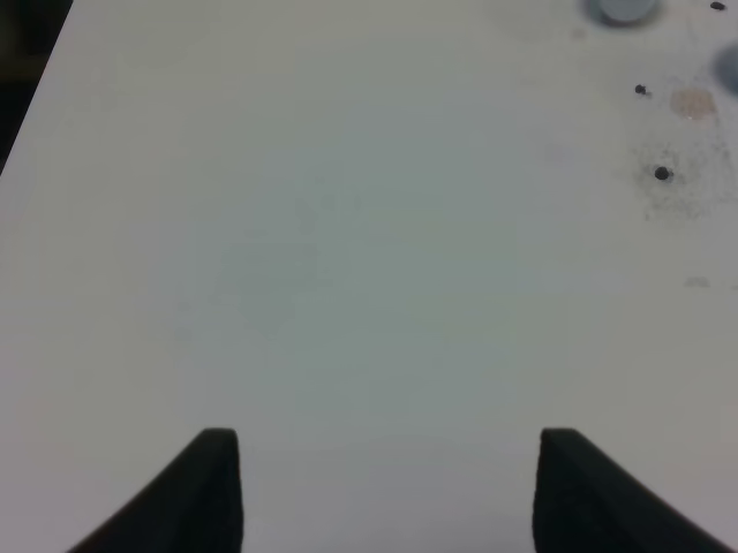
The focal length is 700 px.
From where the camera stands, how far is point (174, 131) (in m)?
0.483

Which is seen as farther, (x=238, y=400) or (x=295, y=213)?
(x=295, y=213)

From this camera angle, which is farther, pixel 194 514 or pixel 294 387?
pixel 294 387

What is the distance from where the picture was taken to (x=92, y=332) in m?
0.398

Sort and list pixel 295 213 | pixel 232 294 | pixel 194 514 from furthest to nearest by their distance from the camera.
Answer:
pixel 295 213 > pixel 232 294 > pixel 194 514

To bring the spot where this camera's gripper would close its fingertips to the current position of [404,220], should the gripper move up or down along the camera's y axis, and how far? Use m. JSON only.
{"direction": "up", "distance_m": 0.067}

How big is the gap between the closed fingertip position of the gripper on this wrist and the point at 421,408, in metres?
0.243

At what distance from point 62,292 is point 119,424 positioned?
0.097 meters

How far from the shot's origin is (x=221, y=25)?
0.544 m

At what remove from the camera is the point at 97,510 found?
1.122 ft

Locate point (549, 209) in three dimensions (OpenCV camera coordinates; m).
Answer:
(0.107, -0.044, 0.431)

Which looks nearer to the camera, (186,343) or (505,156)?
(186,343)

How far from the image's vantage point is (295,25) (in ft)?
1.770

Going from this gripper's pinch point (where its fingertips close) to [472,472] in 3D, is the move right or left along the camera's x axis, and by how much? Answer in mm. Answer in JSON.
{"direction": "right", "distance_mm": 44}

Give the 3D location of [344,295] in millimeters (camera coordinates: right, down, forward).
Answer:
(-18, 8, 403)

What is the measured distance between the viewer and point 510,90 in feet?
1.605

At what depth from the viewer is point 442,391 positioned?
0.367m

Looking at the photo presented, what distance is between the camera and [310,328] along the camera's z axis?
392 millimetres

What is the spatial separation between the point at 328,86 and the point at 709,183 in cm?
26.1

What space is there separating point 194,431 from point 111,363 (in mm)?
66

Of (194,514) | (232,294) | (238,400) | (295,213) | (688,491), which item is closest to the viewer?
(194,514)

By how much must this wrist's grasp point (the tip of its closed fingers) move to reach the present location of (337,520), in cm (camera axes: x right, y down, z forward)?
(-2.2, 8.4, 21.0)

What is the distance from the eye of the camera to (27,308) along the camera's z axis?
16.10 inches

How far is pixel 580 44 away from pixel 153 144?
311mm

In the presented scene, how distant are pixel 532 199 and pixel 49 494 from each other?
0.314 metres

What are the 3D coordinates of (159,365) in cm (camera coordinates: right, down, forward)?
(-11.8, 4.6, 38.4)

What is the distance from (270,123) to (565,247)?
8.50 inches
